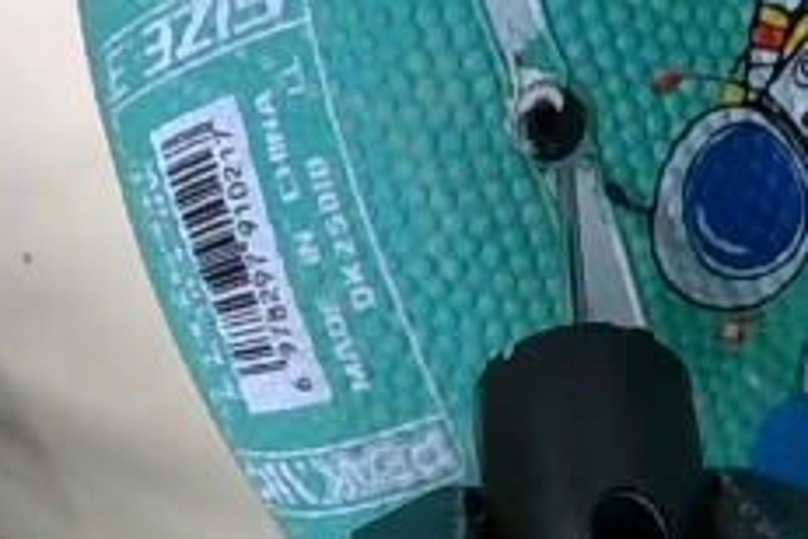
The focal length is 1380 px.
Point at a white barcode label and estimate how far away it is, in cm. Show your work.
Location: (204, 159)
Opposite edges: (191, 112), (285, 412)
Size in the image = √((285 − 191)² + (412 − 112)²) = 314 px
Physical size ≈ 3.1 cm
Distance = focal length × physical size / size in the image = 1380 × 3.1 / 314 = 13.6 cm
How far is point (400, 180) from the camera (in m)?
0.127
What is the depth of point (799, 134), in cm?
12.5
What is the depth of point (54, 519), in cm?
23.0
